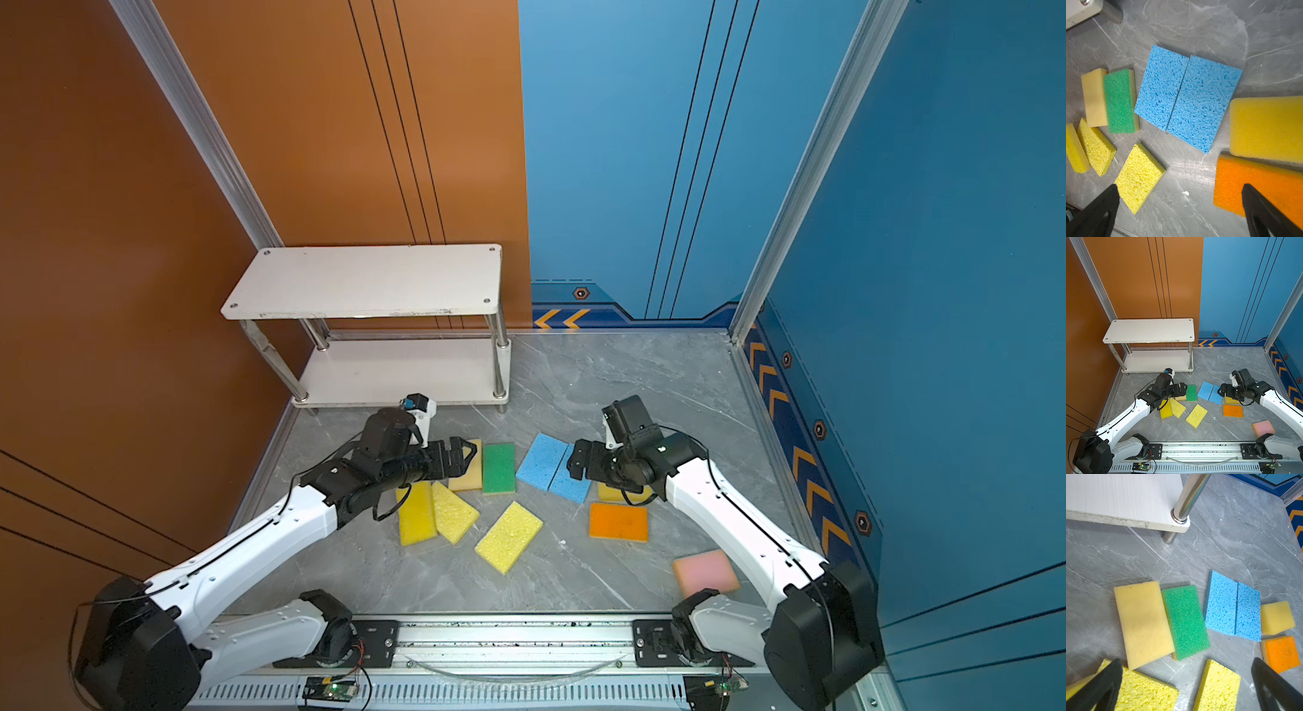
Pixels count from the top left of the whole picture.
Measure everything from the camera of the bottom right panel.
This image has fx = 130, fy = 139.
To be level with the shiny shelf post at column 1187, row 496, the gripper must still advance 17 centimeters.
